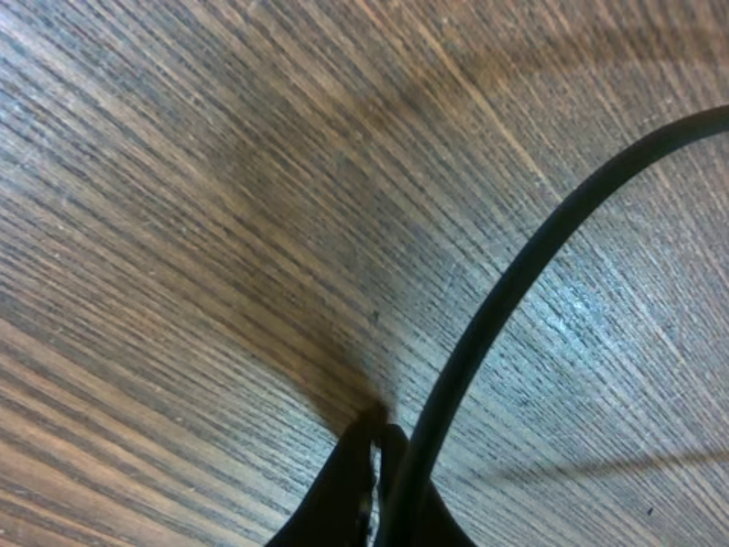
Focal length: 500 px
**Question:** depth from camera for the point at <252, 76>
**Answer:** approx. 66 millimeters

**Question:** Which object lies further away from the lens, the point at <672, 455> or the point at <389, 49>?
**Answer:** the point at <672, 455>

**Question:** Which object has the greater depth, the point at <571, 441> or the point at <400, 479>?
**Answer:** the point at <571, 441>

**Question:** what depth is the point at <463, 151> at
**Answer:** approx. 74 millimeters

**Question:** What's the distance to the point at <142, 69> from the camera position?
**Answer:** approx. 64 millimeters

